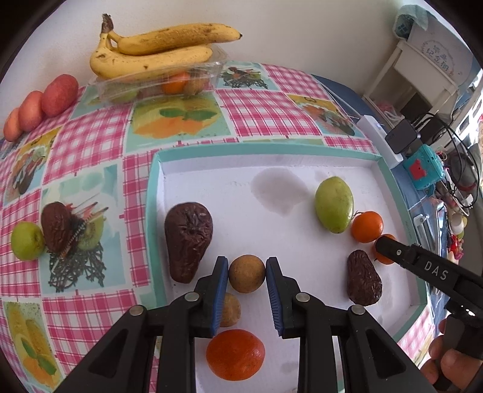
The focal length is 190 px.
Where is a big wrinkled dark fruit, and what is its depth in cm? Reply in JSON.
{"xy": [188, 240], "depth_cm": 11.2}
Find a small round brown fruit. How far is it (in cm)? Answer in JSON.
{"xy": [247, 274], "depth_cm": 11.4}
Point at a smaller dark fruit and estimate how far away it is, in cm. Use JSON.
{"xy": [363, 278], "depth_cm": 13.1}
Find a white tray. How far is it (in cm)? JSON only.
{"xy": [211, 169], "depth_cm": 16.6}
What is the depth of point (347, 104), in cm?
30.6
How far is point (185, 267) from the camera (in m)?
0.114
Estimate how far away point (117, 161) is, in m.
0.149
